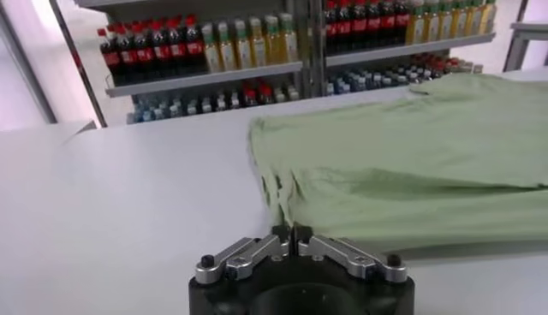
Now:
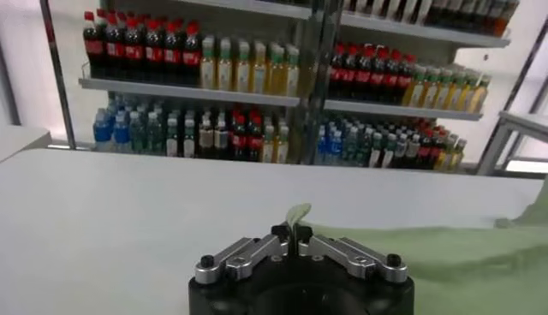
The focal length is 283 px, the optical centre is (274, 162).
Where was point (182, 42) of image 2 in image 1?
[184, 35]
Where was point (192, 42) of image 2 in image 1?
[192, 33]
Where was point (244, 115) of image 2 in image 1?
[254, 90]
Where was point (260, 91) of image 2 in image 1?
[264, 63]
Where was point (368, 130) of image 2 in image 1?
[376, 77]
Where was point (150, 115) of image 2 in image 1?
[171, 108]
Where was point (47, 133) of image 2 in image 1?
[91, 121]
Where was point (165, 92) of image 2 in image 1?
[179, 85]
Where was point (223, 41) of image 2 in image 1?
[220, 24]
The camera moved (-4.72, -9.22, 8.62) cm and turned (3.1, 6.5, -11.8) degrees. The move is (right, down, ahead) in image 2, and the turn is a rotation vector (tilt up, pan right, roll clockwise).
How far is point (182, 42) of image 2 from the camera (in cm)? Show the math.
Same point in image 1: (184, 35)
Lens distortion: small
Corrected for the turn = (184, 35) rotated by (-3.1, -6.5, 11.8) degrees = (177, 29)
Disparity in y = 29 - 42 = -13 px
Pixels from centre = 29 - 162 = -133 px
Depth = (focal length * move down - pixels from centre * move ahead) / disparity = (283 * (-9.22) - (-133) * 8.62) / (-13) = (-2609.26 - (-1146.46)) / (-13) = -1462.8 / (-13) = 112.5 cm
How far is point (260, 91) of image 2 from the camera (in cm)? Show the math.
Same point in image 1: (264, 63)
Lens distortion: small
Corrected for the turn = (264, 63) rotated by (-3.1, -6.5, 11.8) degrees = (251, 76)
Disparity in y = 76 - 91 = -15 px
Pixels from centre = 76 - 162 = -86 px
Depth = (focal length * move down - pixels from centre * move ahead) / disparity = (283 * (-9.22) - (-86) * 8.62) / (-15) = (-2609.26 - (-741.32)) / (-15) = -1867.94 / (-15) = 124.5 cm
